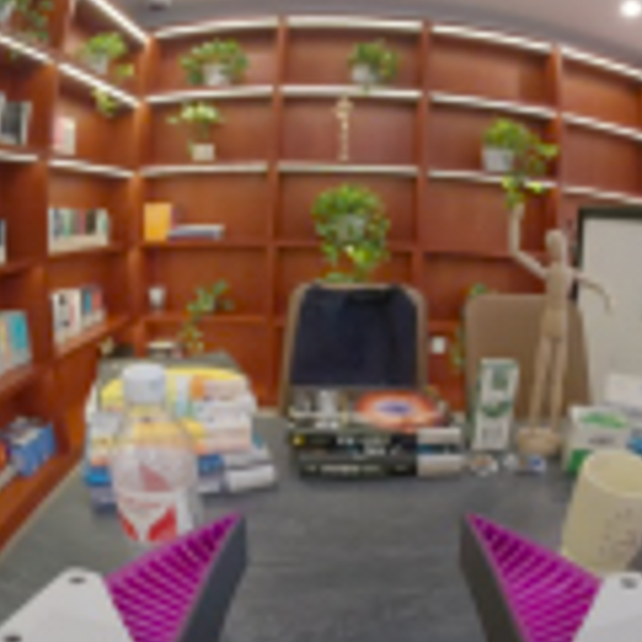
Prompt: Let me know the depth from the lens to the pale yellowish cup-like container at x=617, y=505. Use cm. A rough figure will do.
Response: Roughly 32 centimetres from the viewpoint.

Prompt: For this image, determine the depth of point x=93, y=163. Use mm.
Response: About 2036 millimetres from the camera.

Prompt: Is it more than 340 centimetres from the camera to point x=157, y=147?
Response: No.

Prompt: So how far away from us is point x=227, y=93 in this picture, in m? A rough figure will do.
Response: Maybe 2.37 metres.

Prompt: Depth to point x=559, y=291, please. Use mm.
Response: The depth is 581 millimetres.

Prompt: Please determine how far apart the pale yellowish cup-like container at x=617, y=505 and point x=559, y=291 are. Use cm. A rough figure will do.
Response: roughly 34 centimetres

